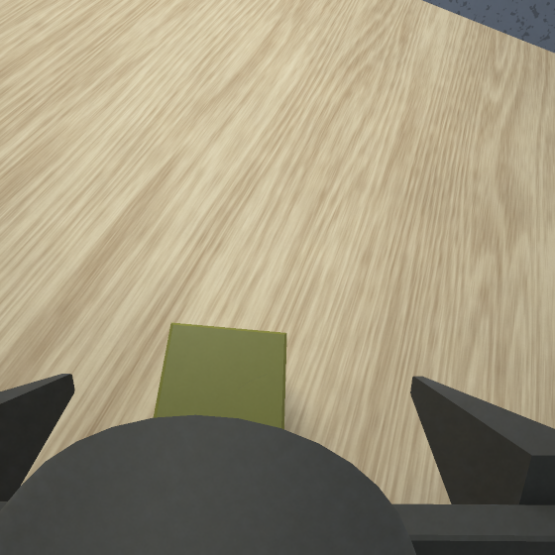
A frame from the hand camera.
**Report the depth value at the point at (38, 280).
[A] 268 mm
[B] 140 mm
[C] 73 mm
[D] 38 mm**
B

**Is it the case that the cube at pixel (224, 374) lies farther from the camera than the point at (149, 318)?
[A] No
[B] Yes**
A

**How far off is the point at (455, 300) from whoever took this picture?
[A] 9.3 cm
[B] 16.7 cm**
B

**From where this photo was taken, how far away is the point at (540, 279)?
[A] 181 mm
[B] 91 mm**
A

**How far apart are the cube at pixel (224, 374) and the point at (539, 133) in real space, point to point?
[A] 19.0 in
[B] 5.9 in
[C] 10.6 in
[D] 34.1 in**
C

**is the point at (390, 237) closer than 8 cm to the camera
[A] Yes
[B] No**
B

